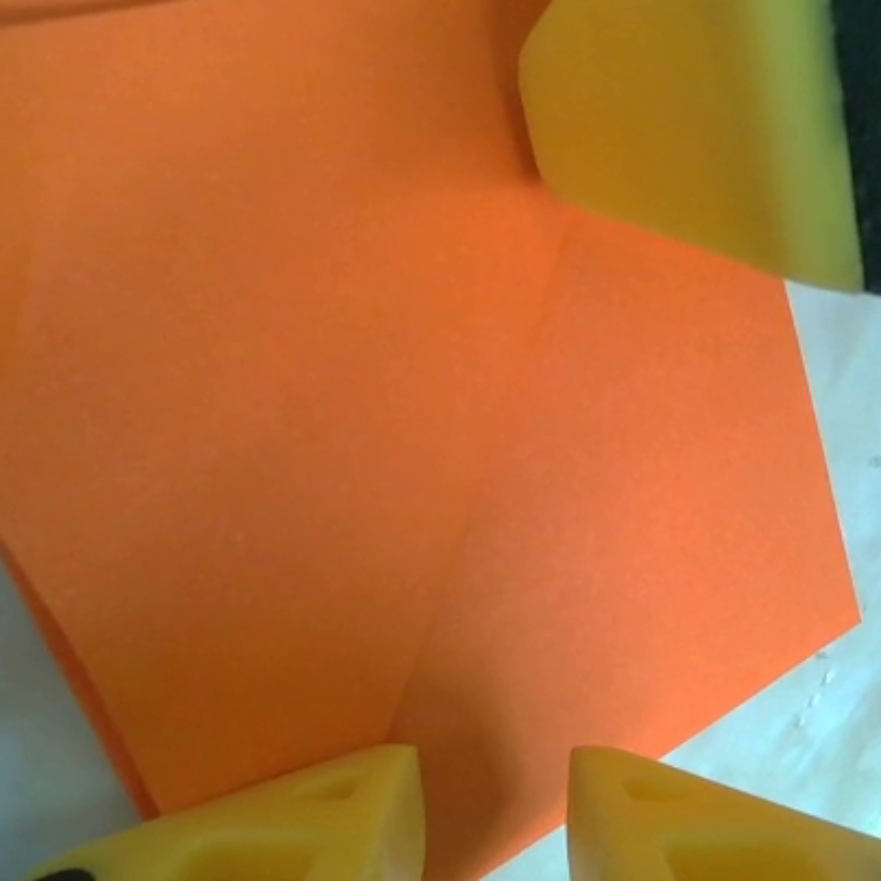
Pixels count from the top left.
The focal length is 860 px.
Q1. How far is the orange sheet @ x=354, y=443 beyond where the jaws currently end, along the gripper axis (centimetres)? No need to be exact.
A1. 1 centimeter.

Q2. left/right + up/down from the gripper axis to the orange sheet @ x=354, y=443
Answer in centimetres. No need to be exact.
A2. Left 1 centimeter, up 4 centimeters.

